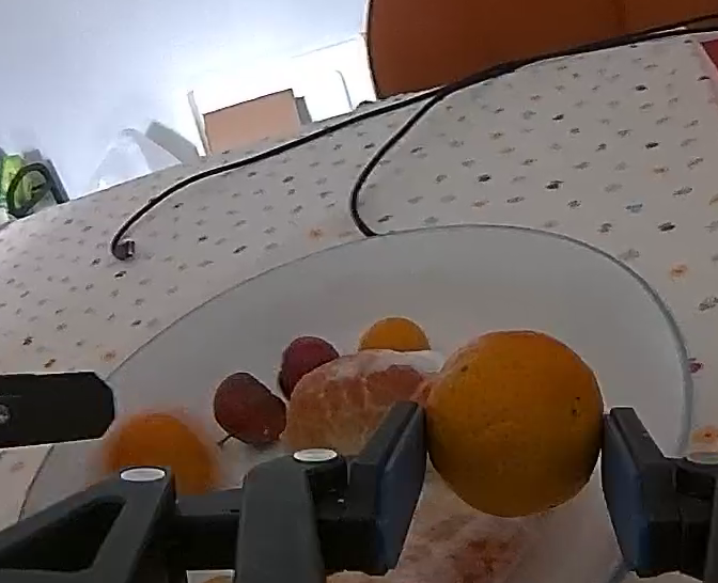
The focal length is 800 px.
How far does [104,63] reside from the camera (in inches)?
73.63

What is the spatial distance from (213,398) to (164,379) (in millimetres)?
20

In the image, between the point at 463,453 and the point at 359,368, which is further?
the point at 359,368

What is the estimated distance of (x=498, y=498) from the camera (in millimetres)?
125

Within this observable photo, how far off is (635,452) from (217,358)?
21.3 cm

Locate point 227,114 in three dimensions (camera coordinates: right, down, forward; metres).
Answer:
(-0.322, -0.412, 1.855)

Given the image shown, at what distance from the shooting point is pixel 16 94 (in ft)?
6.37

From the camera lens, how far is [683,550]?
0.296 ft

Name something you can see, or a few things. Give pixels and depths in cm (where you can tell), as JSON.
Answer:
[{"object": "peeled orange", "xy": [360, 399], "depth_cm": 21.7}, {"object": "white plate", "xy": [604, 296], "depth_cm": 23.0}, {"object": "small kumquat", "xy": [392, 335]}]

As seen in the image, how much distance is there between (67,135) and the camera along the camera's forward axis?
1.99 m

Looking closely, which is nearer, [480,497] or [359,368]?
[480,497]

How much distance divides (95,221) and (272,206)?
188mm

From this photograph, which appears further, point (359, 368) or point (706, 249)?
point (706, 249)

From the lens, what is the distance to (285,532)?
0.08 meters

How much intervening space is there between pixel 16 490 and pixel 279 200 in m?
0.24

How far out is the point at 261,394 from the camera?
269 mm

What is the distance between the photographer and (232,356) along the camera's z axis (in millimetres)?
298

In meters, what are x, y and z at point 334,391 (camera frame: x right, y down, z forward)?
(-0.007, 0.028, 0.222)
